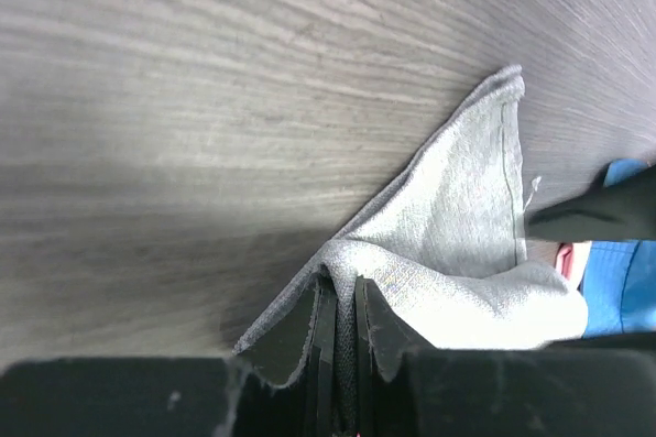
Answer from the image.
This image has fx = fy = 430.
Suppose you drive the end effector forward by 6 centimeters. Would you still come up short of the blue cloth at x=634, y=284?
Answer:
Yes.
How should I move, left or right, to get my gripper in line with the blue cloth?
Answer:
right
